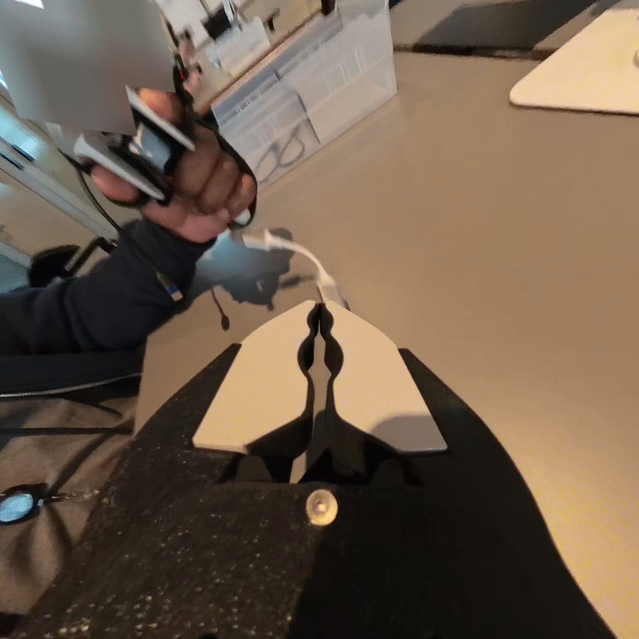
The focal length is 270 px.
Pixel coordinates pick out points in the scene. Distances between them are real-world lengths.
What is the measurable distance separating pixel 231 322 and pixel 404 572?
297 millimetres

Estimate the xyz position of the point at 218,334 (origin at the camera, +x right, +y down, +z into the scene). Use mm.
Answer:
(-118, 17, 313)

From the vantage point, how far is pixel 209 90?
163.8 centimetres

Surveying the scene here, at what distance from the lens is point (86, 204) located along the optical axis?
2.730 metres

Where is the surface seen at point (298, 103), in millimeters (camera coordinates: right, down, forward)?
(-29, -301, 374)

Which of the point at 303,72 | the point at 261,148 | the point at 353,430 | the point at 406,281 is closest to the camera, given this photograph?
the point at 353,430

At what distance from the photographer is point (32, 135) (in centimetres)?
274.8

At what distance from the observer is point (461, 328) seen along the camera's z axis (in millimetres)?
185

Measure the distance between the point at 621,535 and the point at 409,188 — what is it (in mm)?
289

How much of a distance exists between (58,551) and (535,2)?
2.700ft

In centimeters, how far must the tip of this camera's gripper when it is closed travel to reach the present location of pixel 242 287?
22.1

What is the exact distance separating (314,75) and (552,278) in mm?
381

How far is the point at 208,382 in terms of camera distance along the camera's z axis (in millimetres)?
80

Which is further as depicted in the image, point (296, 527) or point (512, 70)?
point (512, 70)

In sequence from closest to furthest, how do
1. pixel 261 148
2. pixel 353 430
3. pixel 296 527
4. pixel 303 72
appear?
pixel 296 527
pixel 353 430
pixel 303 72
pixel 261 148

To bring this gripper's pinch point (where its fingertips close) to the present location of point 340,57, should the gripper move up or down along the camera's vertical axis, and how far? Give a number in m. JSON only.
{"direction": "up", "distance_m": 0.332}

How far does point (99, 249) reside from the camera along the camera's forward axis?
166.9 centimetres

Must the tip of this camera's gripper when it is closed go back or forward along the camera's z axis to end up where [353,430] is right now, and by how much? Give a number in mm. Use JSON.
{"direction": "back", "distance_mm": 76}

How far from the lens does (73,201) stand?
258.7 centimetres

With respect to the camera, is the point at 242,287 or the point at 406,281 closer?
the point at 406,281

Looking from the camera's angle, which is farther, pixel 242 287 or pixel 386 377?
pixel 242 287

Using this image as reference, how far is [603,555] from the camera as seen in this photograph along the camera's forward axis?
0.110 metres

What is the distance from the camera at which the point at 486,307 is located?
184 mm

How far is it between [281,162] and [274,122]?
2.23 inches

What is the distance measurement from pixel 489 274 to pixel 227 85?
74.03 inches

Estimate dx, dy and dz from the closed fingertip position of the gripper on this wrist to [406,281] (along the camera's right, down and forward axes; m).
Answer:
(0.073, -0.024, 0.082)

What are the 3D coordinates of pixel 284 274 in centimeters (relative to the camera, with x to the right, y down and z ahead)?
(-4.1, -5.2, 31.2)
